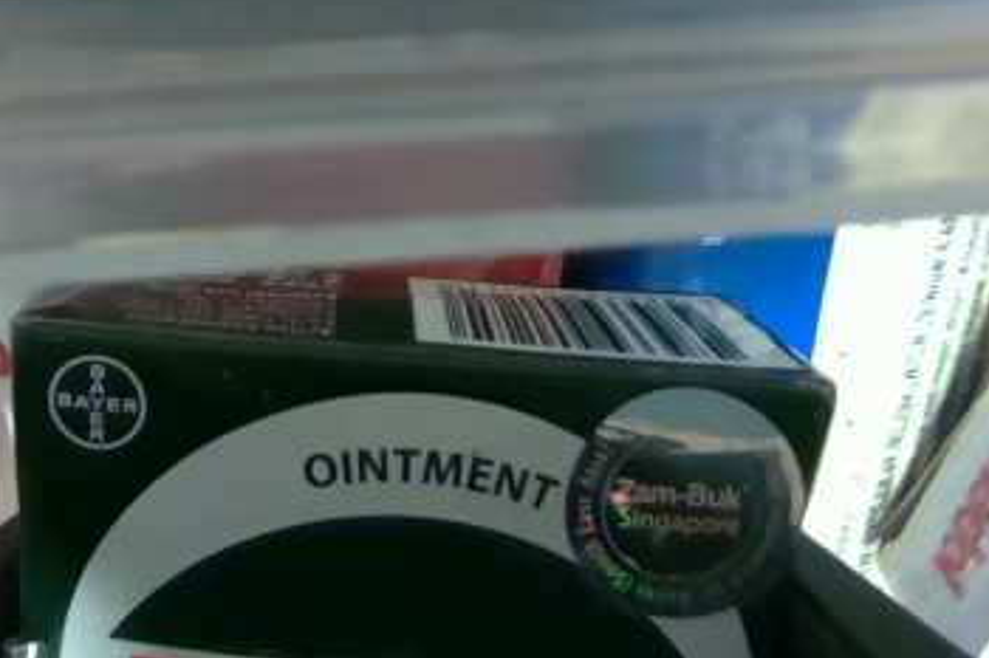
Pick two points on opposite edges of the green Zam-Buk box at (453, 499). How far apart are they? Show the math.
True size ≈ 6.0 cm
Edge pixels: (21, 499), (803, 499)
Apparent size = 803 - 21 = 782 px
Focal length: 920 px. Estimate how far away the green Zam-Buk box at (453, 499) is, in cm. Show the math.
Depth = focal length × true size / apparent size = 920 × 6.0 / 782 = 7.1 cm
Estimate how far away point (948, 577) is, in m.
0.117
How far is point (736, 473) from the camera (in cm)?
7.0
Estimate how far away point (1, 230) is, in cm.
13.8
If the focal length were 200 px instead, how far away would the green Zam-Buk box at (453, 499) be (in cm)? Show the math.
Depth = focal length × true size / apparent size = 200 × 6.0 / 782 = 1.5 cm
